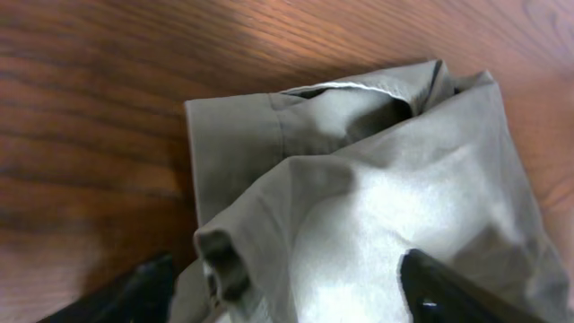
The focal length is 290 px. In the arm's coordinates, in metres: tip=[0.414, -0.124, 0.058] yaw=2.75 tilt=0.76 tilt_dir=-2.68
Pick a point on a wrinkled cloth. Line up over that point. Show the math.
Wrinkled cloth: pixel (357, 169)
Where the gripper would land: (241, 245)
Gap right in the image ≈ 0.070 m
Gap up in the image ≈ 0.035 m
Image right, in the arm's axes = (cos(yaw), sin(yaw)) = (cos(2.75), sin(2.75)) = (-0.924, 0.382)
Image up, in the arm's axes = (-sin(yaw), cos(yaw)) = (-0.382, -0.924)
Move = gap right · image right + gap up · image up = 0.070 · (-0.924, 0.382) + 0.035 · (-0.382, -0.924) = (-0.078, -0.006) m
Goal = tip + move = (0.414, -0.124) + (-0.078, -0.006) = (0.336, -0.130) m
Length of the move = √((-0.078)² + (-0.006)²) = 0.078 m
Already lined up (within 0.02 m)? 0.078 ≥ 0.02, so no
